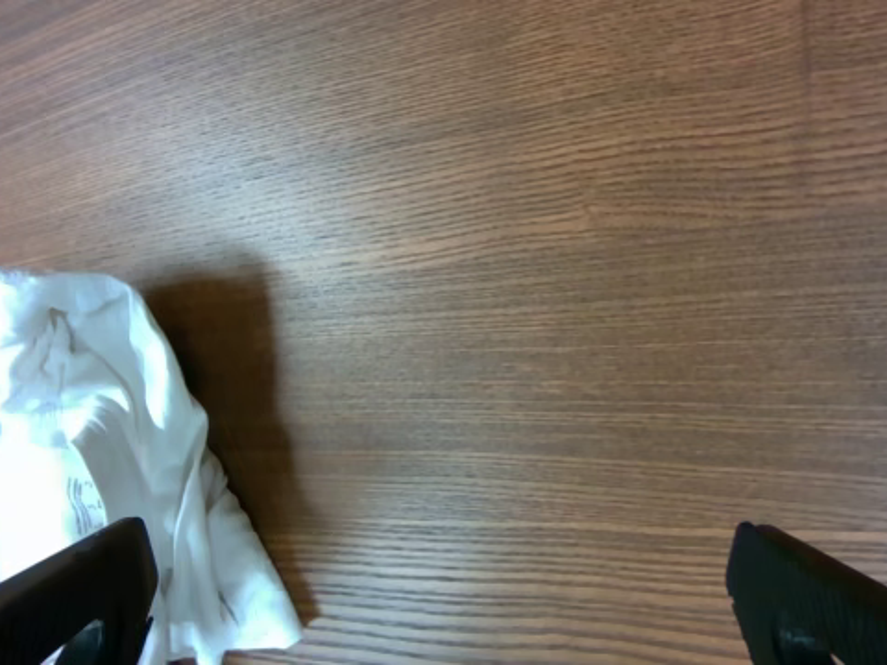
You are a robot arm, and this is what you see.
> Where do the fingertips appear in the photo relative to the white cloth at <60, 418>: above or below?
The fingertips appear below the white cloth at <60, 418> in the photo.
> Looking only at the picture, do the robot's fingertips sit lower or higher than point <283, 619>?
The robot's fingertips are higher in the picture.
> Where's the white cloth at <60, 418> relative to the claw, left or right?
Easy: left.
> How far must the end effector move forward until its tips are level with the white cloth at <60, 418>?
Looks like 13.8cm.
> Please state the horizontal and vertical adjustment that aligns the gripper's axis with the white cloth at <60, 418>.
Shift 16.6cm to the left and 6.6cm down.
